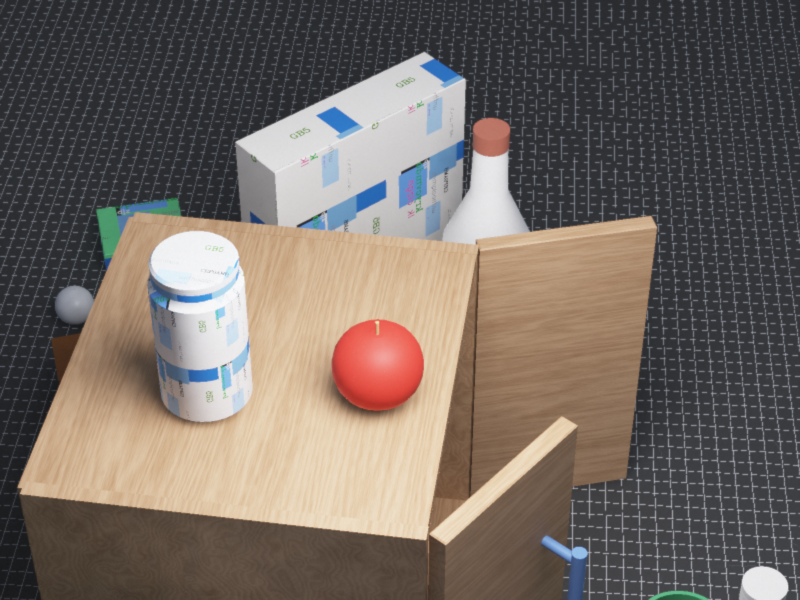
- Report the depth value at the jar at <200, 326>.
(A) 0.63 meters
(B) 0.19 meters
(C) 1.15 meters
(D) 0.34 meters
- (C)
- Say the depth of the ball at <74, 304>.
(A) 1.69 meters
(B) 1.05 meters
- (A)
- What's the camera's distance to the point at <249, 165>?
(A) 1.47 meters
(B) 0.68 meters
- (A)
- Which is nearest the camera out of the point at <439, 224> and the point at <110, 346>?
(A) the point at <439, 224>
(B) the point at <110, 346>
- (B)
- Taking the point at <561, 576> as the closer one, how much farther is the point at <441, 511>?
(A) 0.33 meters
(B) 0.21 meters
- (B)
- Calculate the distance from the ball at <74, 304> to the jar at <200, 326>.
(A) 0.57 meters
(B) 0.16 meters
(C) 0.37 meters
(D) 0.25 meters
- (A)
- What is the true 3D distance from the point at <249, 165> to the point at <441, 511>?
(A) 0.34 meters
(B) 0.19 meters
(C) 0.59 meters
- (A)
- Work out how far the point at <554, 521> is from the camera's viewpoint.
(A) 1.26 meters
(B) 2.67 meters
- (A)
